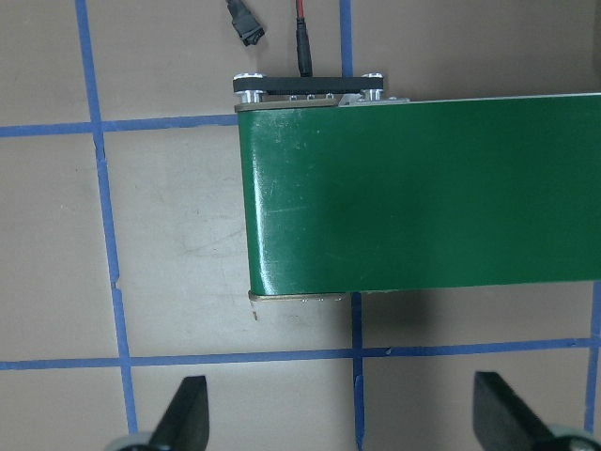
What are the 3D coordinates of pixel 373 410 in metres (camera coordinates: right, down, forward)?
(0.073, 0.191, 0.456)

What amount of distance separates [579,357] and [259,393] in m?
0.331

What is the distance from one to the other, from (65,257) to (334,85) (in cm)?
31.1

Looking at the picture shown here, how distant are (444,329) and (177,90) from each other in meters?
0.348

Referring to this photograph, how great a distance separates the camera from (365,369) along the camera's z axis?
448 millimetres

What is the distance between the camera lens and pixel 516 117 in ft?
1.110

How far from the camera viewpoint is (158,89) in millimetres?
404

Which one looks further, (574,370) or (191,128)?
(574,370)

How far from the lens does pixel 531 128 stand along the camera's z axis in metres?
0.340

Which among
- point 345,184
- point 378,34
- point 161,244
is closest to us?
point 345,184

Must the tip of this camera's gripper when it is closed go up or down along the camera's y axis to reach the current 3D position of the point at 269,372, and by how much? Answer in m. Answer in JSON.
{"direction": "down", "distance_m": 0.093}

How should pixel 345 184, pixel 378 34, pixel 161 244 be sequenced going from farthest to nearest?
pixel 161 244
pixel 378 34
pixel 345 184

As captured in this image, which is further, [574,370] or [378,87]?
[574,370]

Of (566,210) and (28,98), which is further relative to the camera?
(28,98)

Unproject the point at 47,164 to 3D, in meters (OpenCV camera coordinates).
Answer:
(-0.246, -0.060, 0.418)

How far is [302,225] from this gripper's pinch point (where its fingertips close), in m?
0.201

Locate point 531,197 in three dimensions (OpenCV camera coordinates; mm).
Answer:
(183, -24, 348)

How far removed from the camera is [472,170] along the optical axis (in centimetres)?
34.5

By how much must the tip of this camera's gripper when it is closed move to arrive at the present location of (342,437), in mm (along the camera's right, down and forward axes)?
(29, 165, 301)

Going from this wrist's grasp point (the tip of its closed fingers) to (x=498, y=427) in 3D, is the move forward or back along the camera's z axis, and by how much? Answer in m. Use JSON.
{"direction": "back", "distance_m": 0.035}

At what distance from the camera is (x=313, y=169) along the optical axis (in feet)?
1.133

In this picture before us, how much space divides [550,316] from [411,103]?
10.50 inches

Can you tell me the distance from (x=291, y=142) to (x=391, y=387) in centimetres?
27.6

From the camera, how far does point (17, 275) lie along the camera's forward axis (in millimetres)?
437

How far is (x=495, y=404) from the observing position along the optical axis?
0.127 metres

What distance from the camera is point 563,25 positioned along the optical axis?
391mm

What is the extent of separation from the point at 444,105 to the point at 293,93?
118 millimetres
